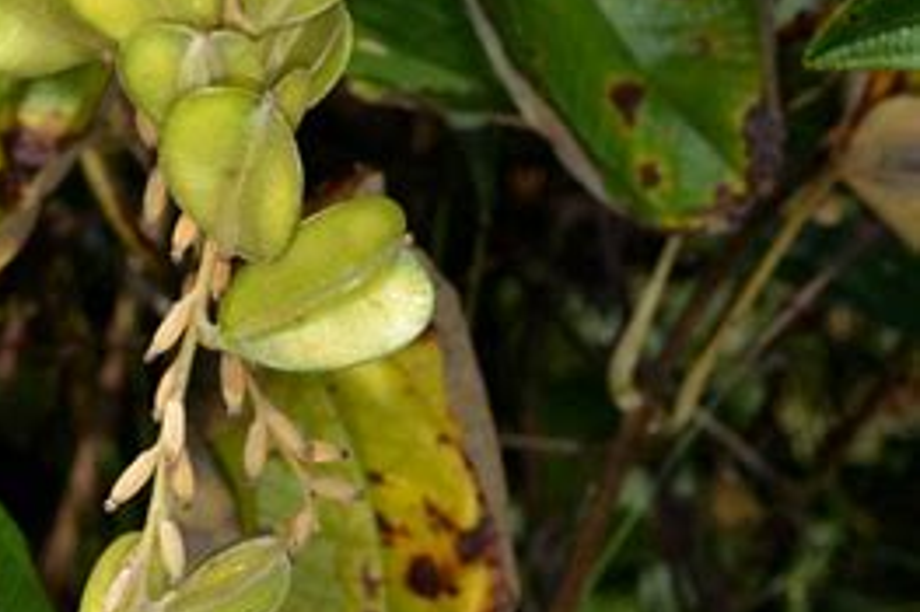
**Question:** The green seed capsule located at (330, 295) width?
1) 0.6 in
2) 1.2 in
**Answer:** 1) 0.6 in

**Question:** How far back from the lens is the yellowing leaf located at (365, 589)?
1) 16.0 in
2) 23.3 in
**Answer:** 2) 23.3 in

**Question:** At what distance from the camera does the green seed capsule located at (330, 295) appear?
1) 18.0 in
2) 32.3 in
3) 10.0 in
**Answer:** 1) 18.0 in

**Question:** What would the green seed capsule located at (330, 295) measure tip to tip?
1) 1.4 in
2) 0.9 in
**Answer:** 2) 0.9 in

